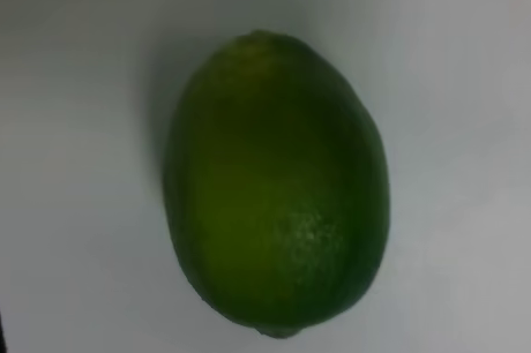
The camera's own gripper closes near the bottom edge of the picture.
the lime at x=277, y=182 depth: 165 millimetres
left-right and up-down from the gripper's centerline to the lime at x=277, y=182: Left: 6 millimetres, up: 8 millimetres
